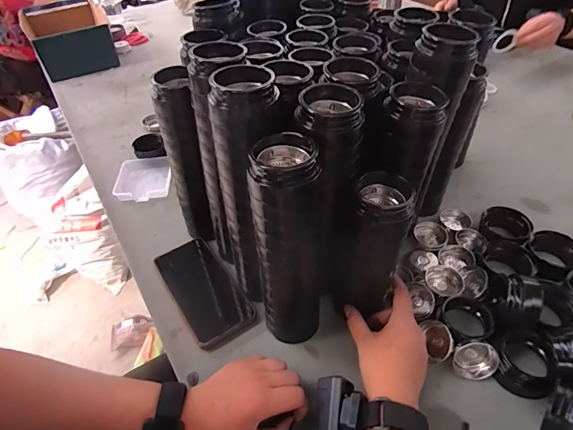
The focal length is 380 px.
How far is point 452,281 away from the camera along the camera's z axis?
0.47 m

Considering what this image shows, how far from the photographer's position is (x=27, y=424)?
309mm

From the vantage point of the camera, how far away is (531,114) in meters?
0.79

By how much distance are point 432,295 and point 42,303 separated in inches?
51.96

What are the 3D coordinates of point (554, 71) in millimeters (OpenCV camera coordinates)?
(652, -349, 918)

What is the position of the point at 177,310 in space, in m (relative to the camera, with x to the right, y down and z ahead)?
(-0.139, 0.121, 0.481)

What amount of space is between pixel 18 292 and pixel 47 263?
0.13 metres

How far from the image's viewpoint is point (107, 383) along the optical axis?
35.0 centimetres

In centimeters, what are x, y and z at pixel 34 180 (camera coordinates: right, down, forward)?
(-97.6, -13.5, 145.9)

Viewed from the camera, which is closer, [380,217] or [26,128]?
[380,217]

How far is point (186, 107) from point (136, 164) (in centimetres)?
32.2

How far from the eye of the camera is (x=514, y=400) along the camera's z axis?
1.276 feet

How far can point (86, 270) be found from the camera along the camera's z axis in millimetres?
1342

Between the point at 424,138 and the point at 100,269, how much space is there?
1.25 metres

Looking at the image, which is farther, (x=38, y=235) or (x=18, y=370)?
(x=38, y=235)

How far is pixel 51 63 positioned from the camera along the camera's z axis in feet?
3.22

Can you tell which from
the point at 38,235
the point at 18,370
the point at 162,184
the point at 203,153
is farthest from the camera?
the point at 38,235

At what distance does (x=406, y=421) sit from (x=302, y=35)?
1.514ft

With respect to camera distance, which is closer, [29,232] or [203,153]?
[203,153]

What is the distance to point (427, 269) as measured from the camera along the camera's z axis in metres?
0.50

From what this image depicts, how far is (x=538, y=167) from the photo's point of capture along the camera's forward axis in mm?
665

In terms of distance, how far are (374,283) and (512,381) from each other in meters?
0.17

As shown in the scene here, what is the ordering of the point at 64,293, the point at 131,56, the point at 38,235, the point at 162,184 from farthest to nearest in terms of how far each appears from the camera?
the point at 38,235
the point at 64,293
the point at 131,56
the point at 162,184
